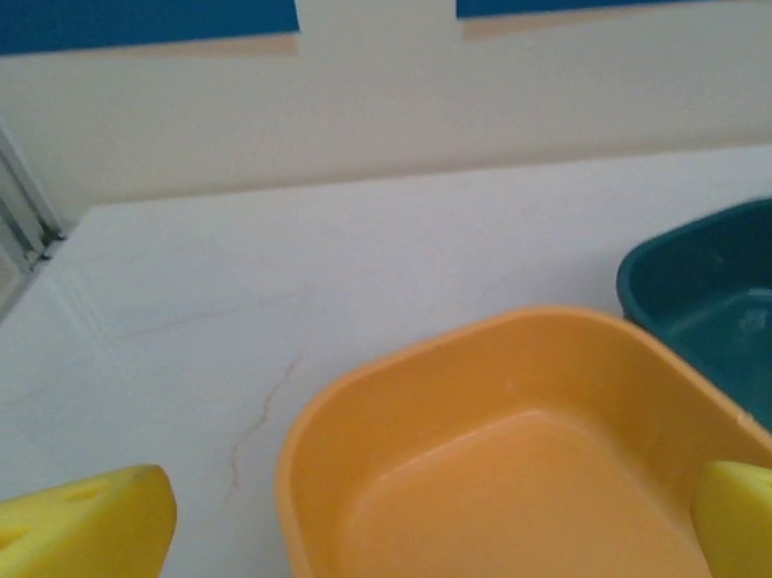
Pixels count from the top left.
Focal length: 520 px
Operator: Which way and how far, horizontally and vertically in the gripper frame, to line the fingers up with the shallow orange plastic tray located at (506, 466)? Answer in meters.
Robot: right: 0.037 meters / down: 0.105 meters
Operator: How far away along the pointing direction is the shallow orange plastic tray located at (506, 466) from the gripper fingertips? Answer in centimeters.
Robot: 11.6 centimeters
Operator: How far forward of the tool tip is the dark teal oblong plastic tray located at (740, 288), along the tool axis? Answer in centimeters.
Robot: 21.9 centimeters
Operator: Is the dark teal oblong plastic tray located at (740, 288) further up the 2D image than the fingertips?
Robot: yes
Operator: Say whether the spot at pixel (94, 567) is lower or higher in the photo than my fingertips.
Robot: lower
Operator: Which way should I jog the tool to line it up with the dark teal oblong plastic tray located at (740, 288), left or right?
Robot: right
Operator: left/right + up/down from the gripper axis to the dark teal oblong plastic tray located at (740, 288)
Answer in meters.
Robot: right: 0.191 meters / down: 0.059 meters
